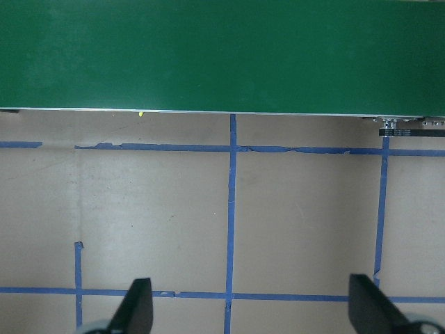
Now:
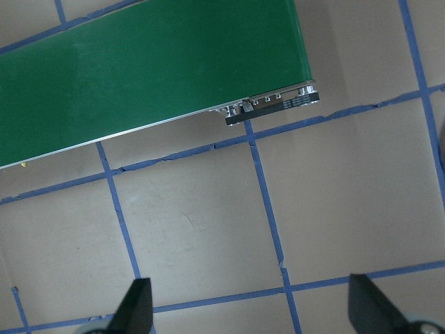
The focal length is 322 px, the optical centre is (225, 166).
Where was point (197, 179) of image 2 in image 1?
[322, 177]
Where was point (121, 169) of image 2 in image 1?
[248, 147]
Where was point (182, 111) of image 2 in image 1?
[362, 111]
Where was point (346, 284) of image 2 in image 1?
[427, 304]
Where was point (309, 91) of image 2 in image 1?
out of view
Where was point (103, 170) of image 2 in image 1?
[228, 144]
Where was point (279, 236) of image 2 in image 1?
[382, 249]
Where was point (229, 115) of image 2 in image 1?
[386, 126]
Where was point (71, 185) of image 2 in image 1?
[188, 149]
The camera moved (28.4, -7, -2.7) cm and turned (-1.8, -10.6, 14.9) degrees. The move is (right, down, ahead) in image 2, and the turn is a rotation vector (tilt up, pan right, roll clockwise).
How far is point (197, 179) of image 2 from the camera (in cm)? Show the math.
Same point in image 1: (322, 177)
Lens distortion: small
Without the rotation = (322, 177) rotated by (1.8, 10.6, -14.9) degrees = (389, 132)
Parallax in x = 389 - 197 = 192 px
Pixels from centre = 389 - 225 = 164 px
Depth = (focal length * move right - pixels from centre * move ahead) / parallax = (322 * 28.4 - 164 * (-2.7)) / 192 = (9144.8 - (-442.8)) / 192 = 9587.6 / 192 = 49.9 cm
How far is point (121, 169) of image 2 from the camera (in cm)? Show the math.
Same point in image 1: (248, 147)
Lens distortion: small
Without the rotation = (248, 147) rotated by (1.8, 10.6, -14.9) degrees = (302, 123)
Parallax in x = 302 - 121 = 181 px
Pixels from centre = 302 - 225 = 77 px
Depth = (focal length * move right - pixels from centre * move ahead) / parallax = (322 * 28.4 - 77 * (-2.7)) / 181 = (9144.8 - (-207.9)) / 181 = 9352.7 / 181 = 51.7 cm
